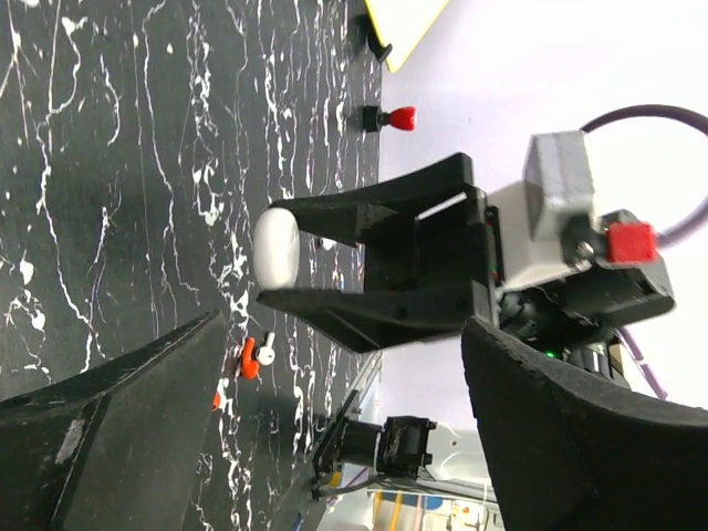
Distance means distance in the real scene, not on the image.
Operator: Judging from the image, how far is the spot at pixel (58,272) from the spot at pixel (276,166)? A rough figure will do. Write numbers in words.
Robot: nine inches
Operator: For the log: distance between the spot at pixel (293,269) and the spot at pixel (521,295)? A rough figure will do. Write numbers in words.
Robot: six inches
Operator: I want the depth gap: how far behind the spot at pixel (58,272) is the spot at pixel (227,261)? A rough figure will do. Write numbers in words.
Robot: five inches
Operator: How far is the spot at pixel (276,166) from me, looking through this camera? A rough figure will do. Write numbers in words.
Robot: fifteen inches
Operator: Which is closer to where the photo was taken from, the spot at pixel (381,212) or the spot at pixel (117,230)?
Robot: the spot at pixel (117,230)
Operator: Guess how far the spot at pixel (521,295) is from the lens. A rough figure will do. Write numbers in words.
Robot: eleven inches
